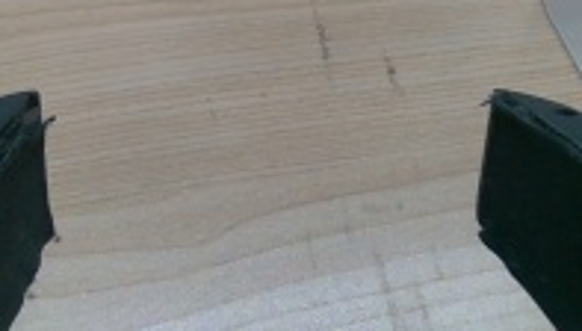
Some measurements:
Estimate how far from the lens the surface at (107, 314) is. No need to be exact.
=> 7 inches.
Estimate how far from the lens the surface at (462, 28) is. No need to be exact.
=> 9 inches.
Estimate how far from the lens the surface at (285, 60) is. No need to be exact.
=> 9 inches.
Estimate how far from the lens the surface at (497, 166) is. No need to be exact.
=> 4 inches.
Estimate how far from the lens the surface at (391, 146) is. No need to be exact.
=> 9 inches.
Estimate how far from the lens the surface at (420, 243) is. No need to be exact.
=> 8 inches.
